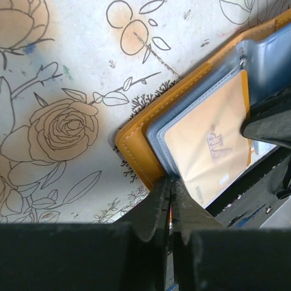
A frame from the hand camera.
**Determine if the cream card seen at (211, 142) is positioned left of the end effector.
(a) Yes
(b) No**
b

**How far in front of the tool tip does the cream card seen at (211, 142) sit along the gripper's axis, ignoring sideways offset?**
1.3 cm

